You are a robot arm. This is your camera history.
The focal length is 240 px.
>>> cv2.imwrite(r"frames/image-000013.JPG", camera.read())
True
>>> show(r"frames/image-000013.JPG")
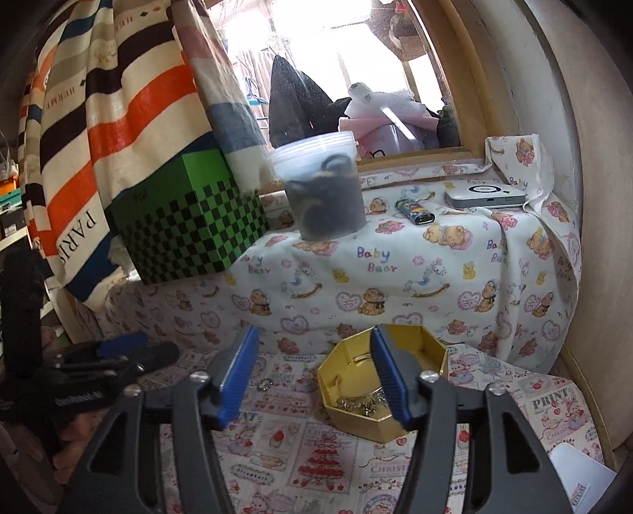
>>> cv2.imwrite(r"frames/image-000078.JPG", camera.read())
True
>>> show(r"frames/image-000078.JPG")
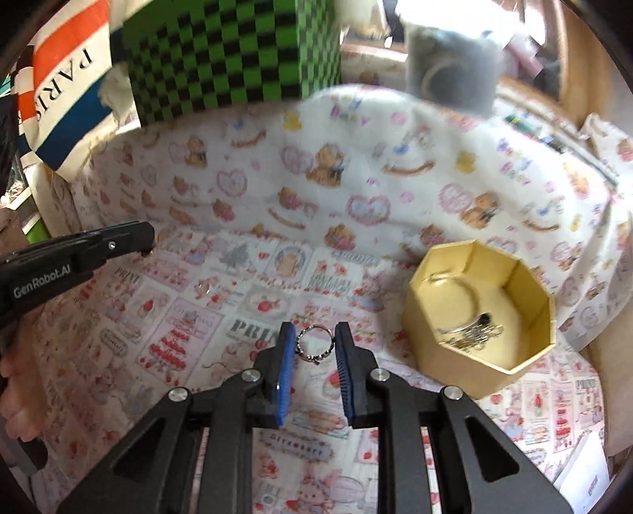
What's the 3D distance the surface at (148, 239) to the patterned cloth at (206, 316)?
approx. 78 mm
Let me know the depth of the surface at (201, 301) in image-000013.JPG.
approx. 305 mm
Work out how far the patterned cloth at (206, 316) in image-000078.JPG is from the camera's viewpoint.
approx. 182 mm
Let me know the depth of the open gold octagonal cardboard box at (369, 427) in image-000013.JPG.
approx. 154 mm
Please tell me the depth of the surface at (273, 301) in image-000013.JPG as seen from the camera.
approx. 273 mm
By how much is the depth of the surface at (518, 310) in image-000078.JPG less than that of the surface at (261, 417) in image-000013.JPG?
56 mm
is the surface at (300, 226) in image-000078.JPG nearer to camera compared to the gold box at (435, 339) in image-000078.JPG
no
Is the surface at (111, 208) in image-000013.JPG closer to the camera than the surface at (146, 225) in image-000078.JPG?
no
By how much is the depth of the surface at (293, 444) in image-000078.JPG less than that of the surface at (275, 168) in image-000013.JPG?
113 mm
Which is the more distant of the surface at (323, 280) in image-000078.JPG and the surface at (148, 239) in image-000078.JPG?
the surface at (323, 280) in image-000078.JPG
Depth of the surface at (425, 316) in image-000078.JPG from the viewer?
approx. 137 mm
